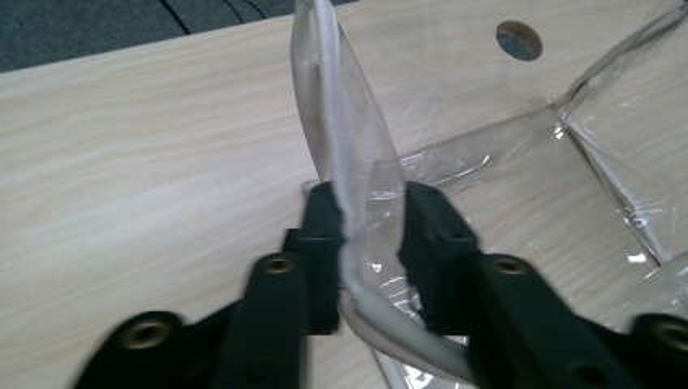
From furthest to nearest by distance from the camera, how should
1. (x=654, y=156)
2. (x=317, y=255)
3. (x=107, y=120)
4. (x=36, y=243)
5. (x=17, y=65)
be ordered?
(x=17, y=65), (x=654, y=156), (x=107, y=120), (x=36, y=243), (x=317, y=255)

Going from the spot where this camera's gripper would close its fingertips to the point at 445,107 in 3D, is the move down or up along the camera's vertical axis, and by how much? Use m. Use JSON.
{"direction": "up", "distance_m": 0.082}

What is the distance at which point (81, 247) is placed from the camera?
0.722 feet

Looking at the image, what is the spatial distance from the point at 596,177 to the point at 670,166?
8.4cm

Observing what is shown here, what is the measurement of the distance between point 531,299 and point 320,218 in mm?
49

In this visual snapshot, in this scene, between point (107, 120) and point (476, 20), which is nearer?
point (107, 120)

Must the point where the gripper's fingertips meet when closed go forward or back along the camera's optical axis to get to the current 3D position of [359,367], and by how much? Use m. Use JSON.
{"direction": "forward", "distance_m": 0.109}

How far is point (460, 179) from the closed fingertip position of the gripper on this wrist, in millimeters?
187

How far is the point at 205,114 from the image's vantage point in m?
0.27

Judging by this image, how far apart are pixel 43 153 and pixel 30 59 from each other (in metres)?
0.98

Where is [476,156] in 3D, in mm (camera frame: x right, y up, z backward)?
(109, 32, -291)

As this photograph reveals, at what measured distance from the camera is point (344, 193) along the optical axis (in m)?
0.10

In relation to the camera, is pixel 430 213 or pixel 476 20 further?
pixel 476 20

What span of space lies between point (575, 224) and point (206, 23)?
1120mm

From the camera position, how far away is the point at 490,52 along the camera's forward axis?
333mm

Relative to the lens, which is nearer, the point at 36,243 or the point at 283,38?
the point at 36,243

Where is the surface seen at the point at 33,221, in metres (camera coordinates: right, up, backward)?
(-0.196, -0.017, -0.221)

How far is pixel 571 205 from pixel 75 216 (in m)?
0.37

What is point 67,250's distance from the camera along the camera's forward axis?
0.716ft

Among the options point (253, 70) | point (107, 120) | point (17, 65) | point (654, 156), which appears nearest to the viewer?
point (107, 120)

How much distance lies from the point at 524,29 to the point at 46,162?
42.7 cm

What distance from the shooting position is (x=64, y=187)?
231mm

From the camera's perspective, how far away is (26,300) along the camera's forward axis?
0.675ft

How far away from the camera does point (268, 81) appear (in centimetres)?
28.3

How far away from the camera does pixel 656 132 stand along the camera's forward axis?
13.10 inches

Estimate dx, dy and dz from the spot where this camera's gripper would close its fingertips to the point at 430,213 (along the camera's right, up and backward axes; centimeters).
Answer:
(1.3, 0.3, 2.3)

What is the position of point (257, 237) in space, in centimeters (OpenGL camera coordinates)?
(-5.9, -2.9, -24.0)
